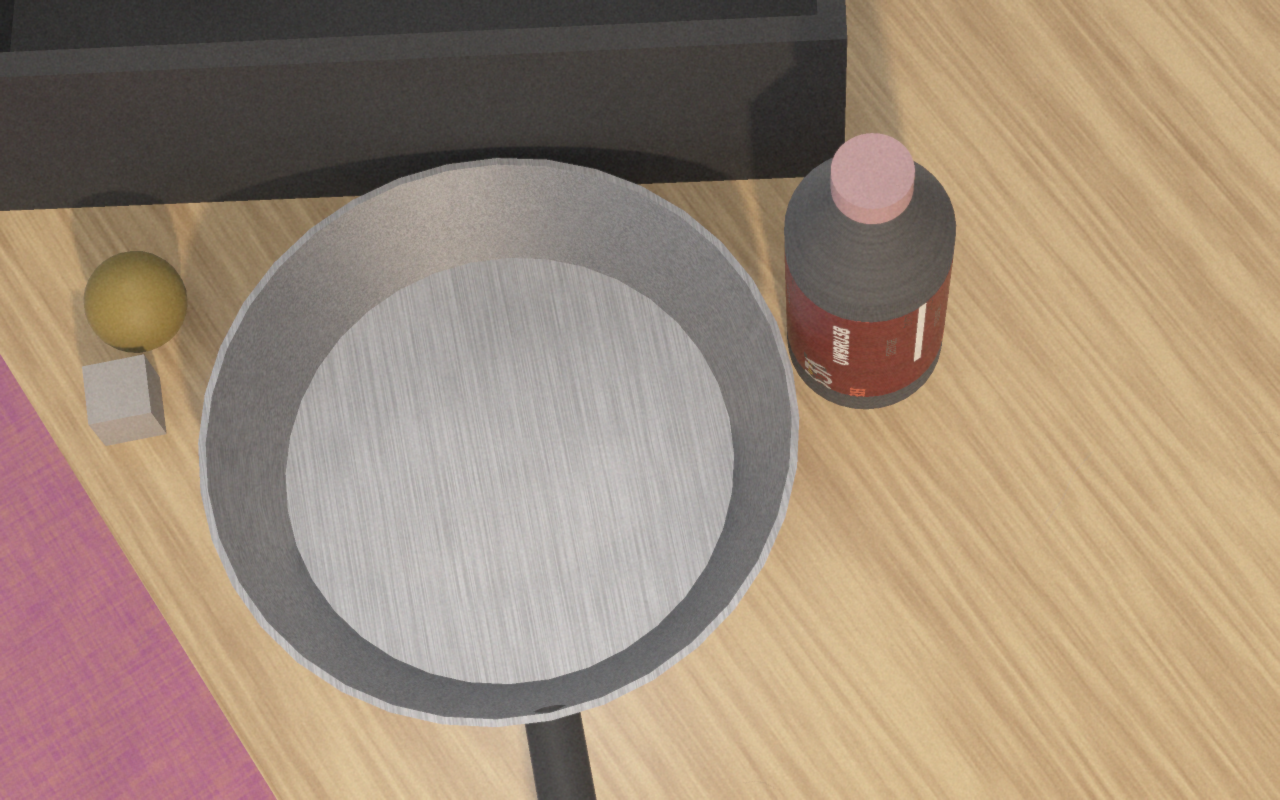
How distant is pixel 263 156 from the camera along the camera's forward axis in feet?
3.378

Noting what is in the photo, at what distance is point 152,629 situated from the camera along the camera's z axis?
183.8cm

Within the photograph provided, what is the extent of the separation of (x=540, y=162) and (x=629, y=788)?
10.18 inches

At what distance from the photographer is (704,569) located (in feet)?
3.255

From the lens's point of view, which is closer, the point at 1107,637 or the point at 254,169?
the point at 1107,637

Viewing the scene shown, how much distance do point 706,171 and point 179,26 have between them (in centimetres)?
24.9

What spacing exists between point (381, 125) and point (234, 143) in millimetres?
64

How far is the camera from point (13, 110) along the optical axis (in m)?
0.988

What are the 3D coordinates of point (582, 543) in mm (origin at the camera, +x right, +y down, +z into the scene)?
(-23, 58, 1000)

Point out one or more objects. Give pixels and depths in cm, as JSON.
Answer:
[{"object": "bottle", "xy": [867, 273], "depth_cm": 90.5}, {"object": "ball", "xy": [135, 301], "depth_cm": 101.1}]

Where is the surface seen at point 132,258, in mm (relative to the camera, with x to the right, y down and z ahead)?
(-211, -59, 1020)

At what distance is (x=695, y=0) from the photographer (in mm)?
1086

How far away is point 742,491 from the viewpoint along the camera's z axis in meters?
0.994

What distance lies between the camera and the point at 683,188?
1.058m

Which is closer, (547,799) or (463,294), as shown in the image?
(547,799)

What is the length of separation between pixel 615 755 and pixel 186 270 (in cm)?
28.4

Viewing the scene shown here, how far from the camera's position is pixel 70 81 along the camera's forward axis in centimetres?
96.6
